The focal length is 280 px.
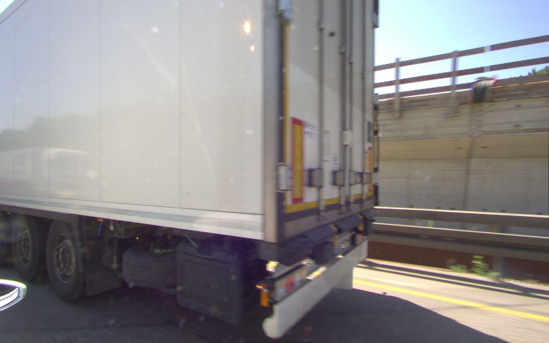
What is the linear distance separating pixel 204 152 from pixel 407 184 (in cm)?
874

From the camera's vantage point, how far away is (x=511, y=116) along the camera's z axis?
23.2 feet

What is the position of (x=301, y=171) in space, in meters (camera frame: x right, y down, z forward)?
(0.14, -0.03, 1.48)

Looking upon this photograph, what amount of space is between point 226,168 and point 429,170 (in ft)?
28.7

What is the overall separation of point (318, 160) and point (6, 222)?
5516 mm

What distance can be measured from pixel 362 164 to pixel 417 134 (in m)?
6.77

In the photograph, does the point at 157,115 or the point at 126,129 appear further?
the point at 126,129

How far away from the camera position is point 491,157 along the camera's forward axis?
8037mm

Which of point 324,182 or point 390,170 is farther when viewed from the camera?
point 390,170

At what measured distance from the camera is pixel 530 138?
6980 millimetres

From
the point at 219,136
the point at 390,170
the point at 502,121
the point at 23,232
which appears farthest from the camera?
the point at 502,121

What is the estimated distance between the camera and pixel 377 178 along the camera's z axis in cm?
271

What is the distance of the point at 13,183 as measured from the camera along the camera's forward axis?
4073 mm

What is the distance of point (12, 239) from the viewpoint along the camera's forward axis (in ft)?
14.2

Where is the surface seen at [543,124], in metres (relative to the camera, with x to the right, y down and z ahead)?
(6.47, -1.21, 6.77)

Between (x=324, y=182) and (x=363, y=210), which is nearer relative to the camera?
(x=324, y=182)

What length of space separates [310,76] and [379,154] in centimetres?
176

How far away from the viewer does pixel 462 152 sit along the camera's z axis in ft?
26.8

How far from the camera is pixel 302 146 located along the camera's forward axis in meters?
1.65

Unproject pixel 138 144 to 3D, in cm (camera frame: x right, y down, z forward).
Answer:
(-120, -27, 246)

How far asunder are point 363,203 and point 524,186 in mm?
8116

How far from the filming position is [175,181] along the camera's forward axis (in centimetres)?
221

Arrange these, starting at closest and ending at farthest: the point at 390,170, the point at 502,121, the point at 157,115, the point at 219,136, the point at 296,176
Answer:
the point at 296,176 → the point at 219,136 → the point at 157,115 → the point at 390,170 → the point at 502,121
